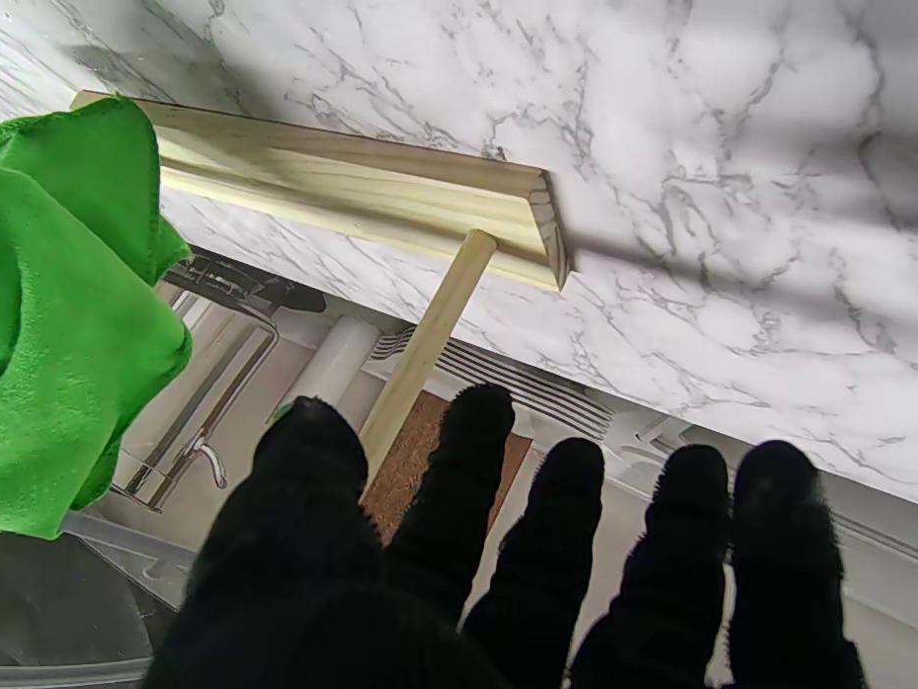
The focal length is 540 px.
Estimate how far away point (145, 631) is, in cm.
49.9
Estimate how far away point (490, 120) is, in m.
0.201
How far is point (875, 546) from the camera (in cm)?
42.9
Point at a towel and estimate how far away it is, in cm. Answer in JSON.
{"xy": [3, 316], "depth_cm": 22.0}
